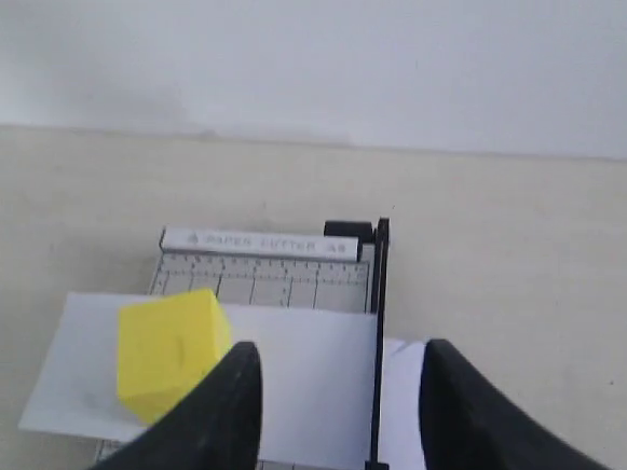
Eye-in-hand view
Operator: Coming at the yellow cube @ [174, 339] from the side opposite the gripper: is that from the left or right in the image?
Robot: left
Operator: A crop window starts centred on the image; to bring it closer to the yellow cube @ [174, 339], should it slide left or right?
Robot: left
